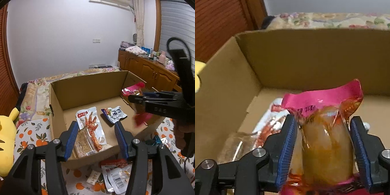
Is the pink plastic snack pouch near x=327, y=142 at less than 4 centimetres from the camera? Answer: no
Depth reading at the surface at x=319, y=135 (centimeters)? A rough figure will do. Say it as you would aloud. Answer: eleven centimetres
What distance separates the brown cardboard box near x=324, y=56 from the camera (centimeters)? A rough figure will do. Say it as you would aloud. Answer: twenty-six centimetres
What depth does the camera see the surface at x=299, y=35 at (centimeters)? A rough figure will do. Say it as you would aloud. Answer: twenty-five centimetres
